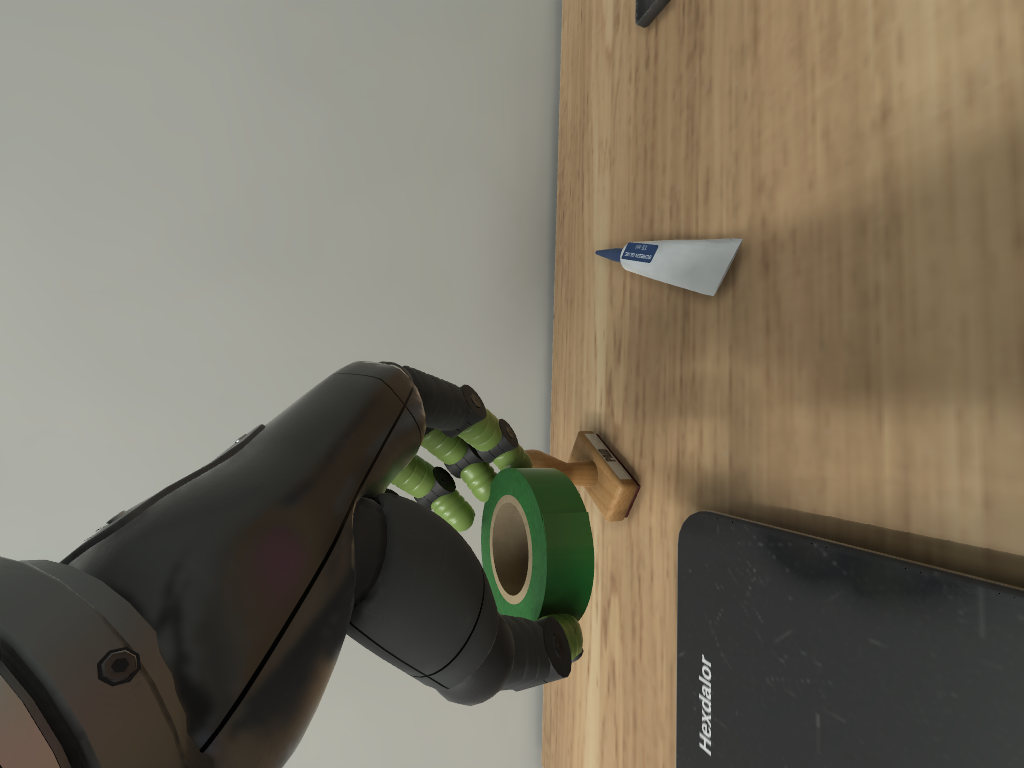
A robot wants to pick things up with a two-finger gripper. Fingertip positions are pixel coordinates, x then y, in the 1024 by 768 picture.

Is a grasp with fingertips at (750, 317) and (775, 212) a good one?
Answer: No

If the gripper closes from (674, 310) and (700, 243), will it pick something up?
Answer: No

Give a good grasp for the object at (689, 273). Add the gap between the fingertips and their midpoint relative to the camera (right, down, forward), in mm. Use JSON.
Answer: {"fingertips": [[667, 303], [692, 218]], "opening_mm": 47, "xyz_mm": [94, -68, 261]}

